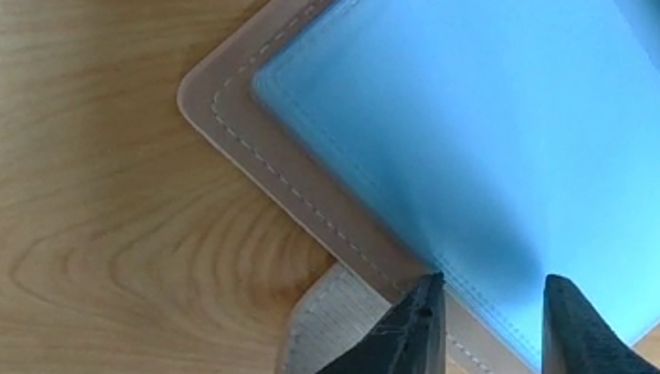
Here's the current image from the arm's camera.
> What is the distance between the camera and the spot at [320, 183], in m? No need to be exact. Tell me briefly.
The depth of the spot at [320, 183] is 0.14 metres.
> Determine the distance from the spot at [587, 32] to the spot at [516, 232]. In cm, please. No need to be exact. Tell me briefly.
Measured in 3D, the distance from the spot at [587, 32] to the spot at [516, 232] is 4 centimetres.
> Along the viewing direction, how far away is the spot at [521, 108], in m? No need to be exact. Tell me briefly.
Looking through the camera, the spot at [521, 108] is about 0.14 metres away.
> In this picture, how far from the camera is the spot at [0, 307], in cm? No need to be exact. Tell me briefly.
Along the camera's viewing axis, the spot at [0, 307] is 14 centimetres out.
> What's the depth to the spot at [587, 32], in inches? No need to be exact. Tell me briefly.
Measured from the camera, the spot at [587, 32] is 5 inches away.
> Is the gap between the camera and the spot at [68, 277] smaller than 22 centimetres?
Yes
